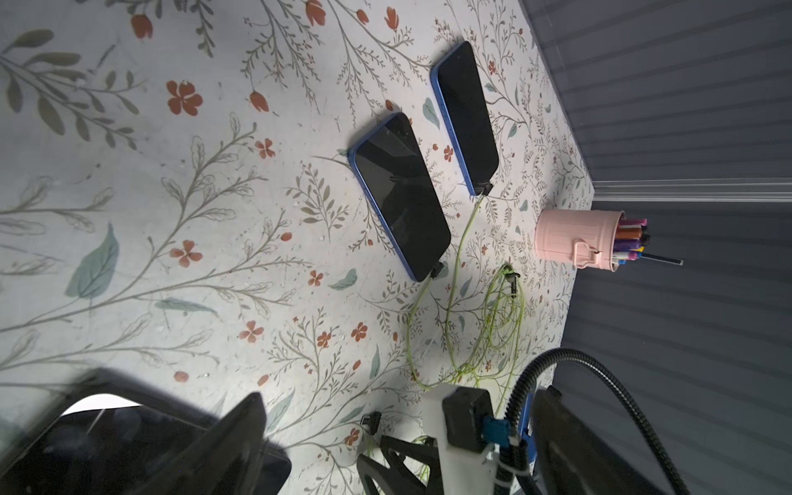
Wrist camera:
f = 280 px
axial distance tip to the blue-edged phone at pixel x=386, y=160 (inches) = 7.2
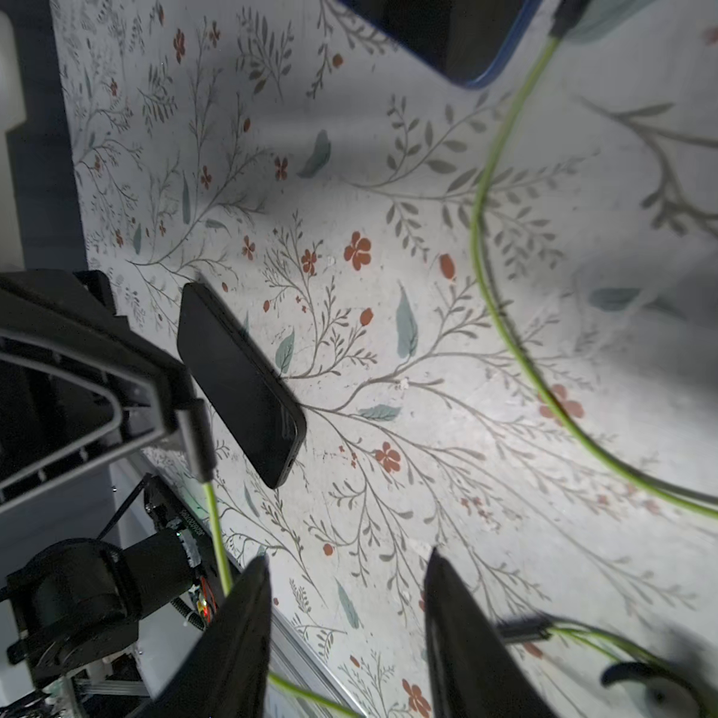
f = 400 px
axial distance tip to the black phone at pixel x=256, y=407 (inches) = 6.3
